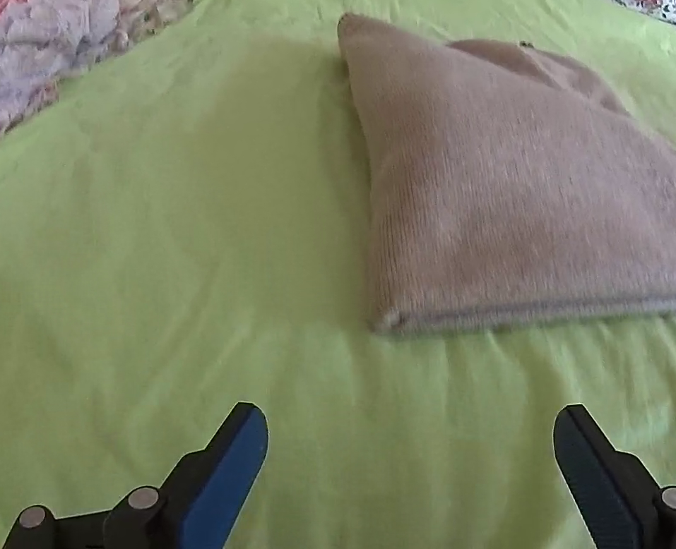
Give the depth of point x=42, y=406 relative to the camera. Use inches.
Along the camera's viewing axis, point x=42, y=406 is 6 inches out.
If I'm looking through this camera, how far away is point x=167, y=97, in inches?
Measured from the camera, point x=167, y=97 is 13 inches away.
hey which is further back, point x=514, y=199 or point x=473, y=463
When point x=514, y=199 and point x=473, y=463 are compared by camera distance, the farther is point x=514, y=199.
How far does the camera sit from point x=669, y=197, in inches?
Point x=669, y=197 sits 8 inches from the camera.
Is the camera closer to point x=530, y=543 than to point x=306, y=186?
yes
